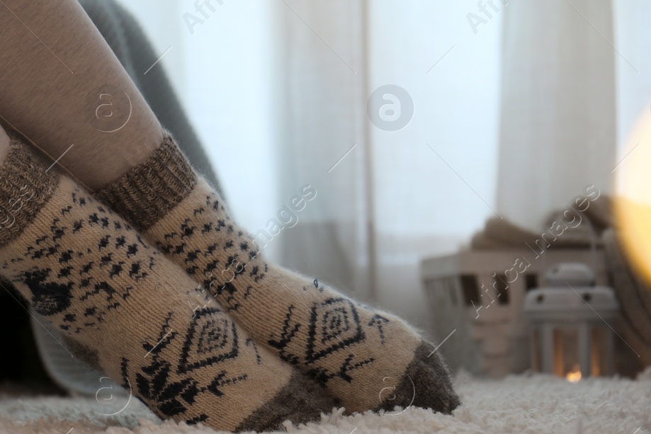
farthest of the spot at [167, 13] and the spot at [605, 289]	The spot at [167, 13]
the wooden crate depth estimate	1.3 m
the sock ribbed cuff seen at [6, 199] vs the white lantern farther	The white lantern
viewer distance to the spot at [42, 248]	0.8 m
distance the wooden crate seen at [490, 304] to the spot at [167, 13]	0.7 m
